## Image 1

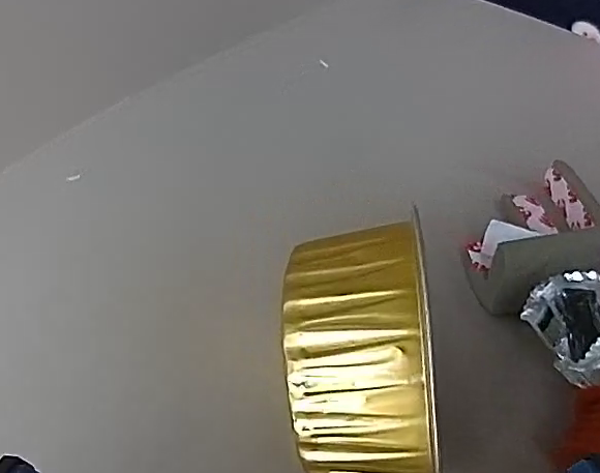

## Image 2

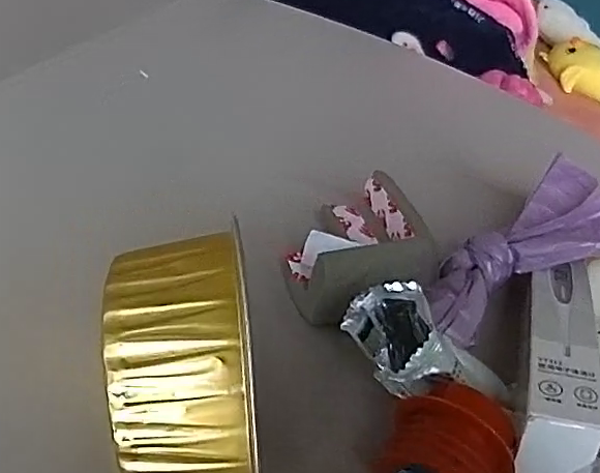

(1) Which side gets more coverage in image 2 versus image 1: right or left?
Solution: right
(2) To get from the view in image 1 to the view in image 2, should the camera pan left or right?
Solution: right
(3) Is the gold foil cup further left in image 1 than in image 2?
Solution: no
